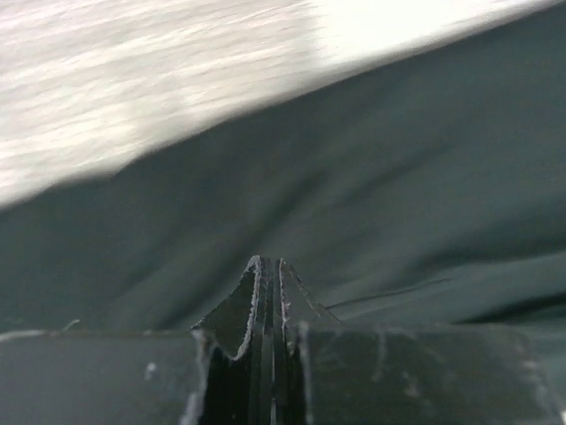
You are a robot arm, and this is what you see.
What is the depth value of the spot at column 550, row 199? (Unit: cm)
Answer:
18.2 cm
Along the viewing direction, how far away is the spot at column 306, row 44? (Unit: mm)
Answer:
157 mm
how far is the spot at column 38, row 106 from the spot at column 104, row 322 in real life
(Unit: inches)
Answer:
4.5 in
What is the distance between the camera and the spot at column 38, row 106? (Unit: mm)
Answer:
163 mm
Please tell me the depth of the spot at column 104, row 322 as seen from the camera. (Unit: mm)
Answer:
209 mm
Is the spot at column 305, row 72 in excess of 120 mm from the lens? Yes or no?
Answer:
Yes
